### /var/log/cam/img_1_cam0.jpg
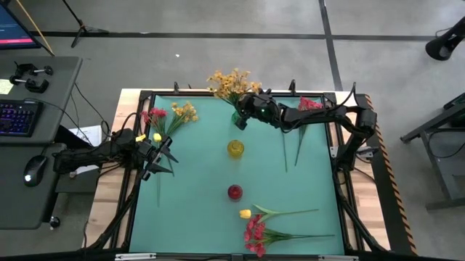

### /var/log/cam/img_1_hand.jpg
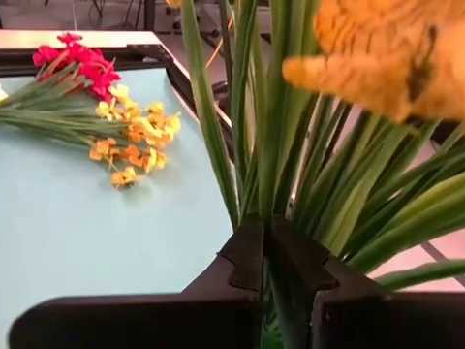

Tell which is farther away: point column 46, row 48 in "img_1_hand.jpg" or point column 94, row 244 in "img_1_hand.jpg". point column 46, row 48 in "img_1_hand.jpg"
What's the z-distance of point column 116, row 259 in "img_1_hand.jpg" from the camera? around 268 mm
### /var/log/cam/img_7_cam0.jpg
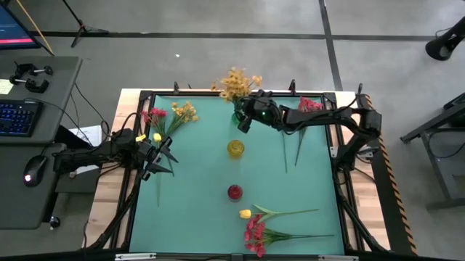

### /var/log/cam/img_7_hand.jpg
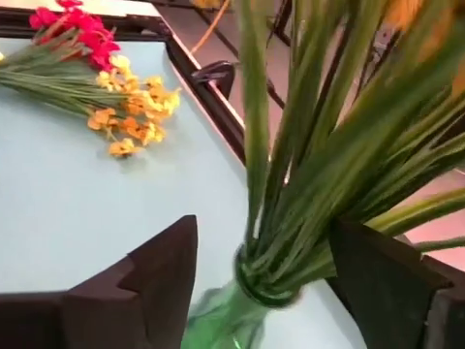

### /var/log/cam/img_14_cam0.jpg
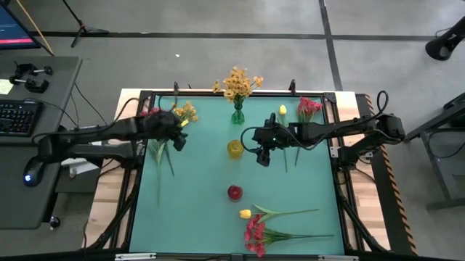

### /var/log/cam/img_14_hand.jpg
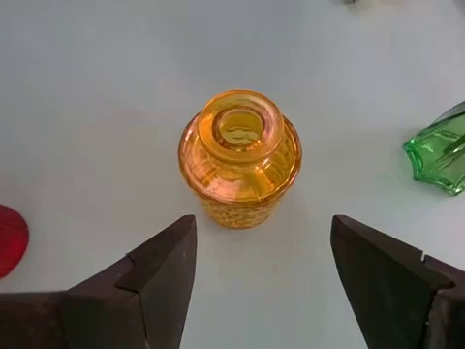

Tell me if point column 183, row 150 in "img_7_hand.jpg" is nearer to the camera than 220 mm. nope
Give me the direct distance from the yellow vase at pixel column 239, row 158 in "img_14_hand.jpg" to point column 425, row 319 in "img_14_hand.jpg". around 108 mm
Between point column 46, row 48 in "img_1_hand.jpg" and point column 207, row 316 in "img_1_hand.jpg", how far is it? around 475 mm
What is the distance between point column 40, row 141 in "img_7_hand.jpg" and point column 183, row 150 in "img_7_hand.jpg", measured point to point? around 144 mm
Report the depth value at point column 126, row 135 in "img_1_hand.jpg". around 344 mm
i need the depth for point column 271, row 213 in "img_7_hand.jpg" around 113 mm
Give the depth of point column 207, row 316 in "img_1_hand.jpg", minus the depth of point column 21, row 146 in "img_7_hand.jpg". -272 mm
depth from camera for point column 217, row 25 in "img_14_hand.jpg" around 327 mm
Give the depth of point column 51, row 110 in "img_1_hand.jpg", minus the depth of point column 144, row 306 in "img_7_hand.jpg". 291 mm
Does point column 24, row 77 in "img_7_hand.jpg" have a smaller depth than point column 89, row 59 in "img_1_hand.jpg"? yep
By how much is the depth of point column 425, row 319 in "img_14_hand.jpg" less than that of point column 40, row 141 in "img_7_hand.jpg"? 256 mm
